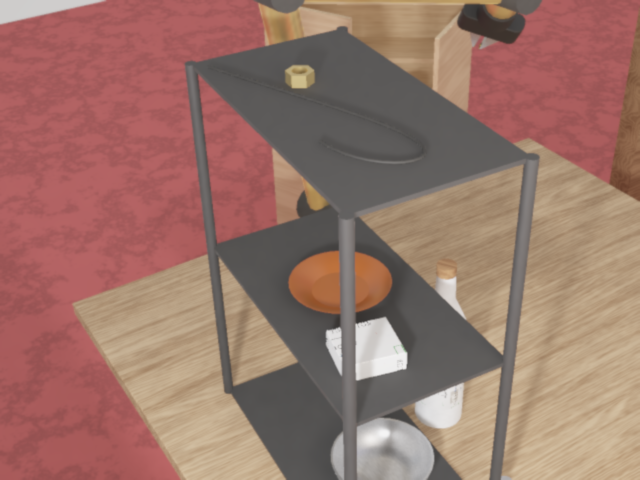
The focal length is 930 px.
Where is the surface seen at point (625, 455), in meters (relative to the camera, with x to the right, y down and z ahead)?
(0.476, 0.336, 1.449)

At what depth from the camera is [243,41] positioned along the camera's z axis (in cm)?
507.6

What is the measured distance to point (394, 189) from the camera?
970 mm

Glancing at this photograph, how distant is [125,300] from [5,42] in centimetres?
382.2

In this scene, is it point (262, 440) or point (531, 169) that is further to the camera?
point (262, 440)

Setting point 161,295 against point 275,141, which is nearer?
point 275,141

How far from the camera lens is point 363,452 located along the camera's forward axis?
1.451m

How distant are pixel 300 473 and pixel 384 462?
13.1 cm

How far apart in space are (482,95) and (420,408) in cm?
315.6

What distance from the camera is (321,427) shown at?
59.36 inches

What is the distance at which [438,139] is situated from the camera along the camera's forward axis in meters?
1.055

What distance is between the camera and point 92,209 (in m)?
3.715

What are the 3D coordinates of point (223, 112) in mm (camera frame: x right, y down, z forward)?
(-454, -601, 4382)

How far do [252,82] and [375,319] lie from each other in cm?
35.6

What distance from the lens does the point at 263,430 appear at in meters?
1.506

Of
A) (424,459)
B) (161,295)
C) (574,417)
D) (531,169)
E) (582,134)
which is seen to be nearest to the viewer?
(531,169)

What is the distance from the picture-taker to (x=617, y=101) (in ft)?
14.289

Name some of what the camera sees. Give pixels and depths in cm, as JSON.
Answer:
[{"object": "nut", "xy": [299, 76], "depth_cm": 116.6}, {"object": "box", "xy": [371, 349], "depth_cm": 117.2}]
